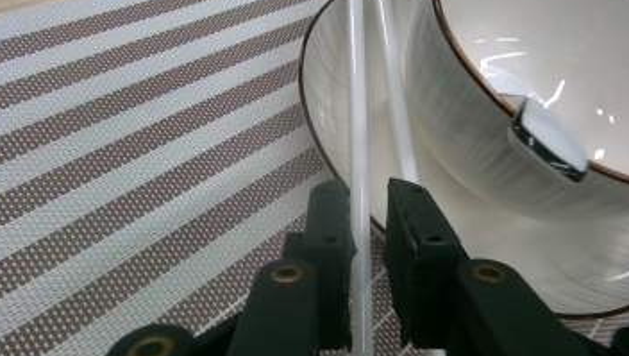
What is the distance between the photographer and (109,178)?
146 millimetres

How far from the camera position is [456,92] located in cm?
11.2

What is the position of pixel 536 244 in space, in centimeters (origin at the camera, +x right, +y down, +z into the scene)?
(9.5, 2.8, 16.1)

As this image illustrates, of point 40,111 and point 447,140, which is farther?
point 40,111

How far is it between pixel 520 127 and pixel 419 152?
0.321 feet

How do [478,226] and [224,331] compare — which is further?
[478,226]

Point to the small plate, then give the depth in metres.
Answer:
(322, 81), 0.163 metres

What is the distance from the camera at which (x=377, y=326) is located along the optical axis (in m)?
0.139

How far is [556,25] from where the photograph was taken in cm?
16.6

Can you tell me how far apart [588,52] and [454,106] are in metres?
0.097

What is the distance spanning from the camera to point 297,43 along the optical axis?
0.204 metres

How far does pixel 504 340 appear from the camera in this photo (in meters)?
0.051

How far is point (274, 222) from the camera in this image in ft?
0.494

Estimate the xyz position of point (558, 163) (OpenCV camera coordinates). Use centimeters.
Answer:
(4.6, -0.3, 7.1)

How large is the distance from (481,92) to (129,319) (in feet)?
0.415

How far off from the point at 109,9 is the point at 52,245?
0.119m

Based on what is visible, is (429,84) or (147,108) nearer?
(429,84)

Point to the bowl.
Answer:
[486, 152]

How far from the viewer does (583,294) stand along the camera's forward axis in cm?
13.5
